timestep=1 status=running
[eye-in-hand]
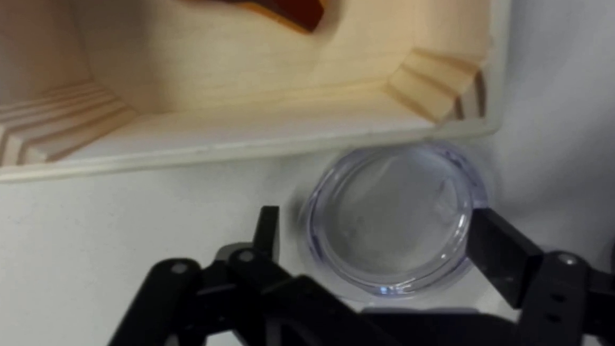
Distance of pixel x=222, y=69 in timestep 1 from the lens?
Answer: 149 mm
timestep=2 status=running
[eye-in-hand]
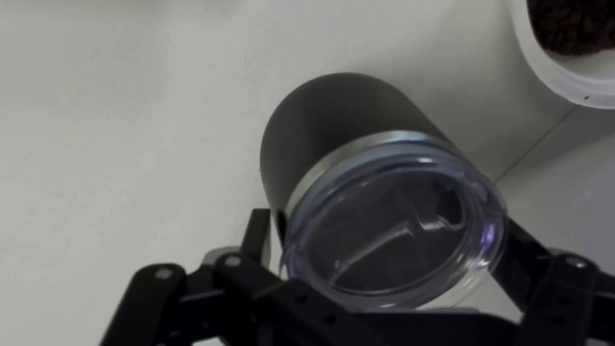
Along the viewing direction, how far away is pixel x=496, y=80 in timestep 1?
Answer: 95 mm
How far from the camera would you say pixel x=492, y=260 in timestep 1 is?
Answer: 141 mm
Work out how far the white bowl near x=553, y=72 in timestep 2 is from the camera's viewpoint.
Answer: 194 mm
